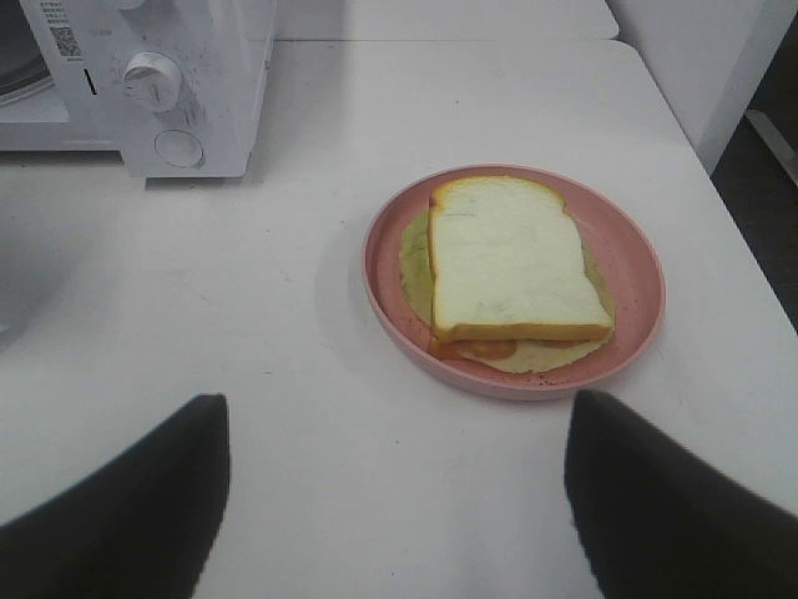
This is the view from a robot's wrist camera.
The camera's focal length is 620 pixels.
From the viewpoint of this photo, the round pink plate at (x=630, y=267) is 455 mm away.
Straight-line range from the fingertips to the sandwich at (x=505, y=256): 303 mm.
To be in line with the round pink plate at (x=630, y=267), the fingertips should slide 175 mm to the right.
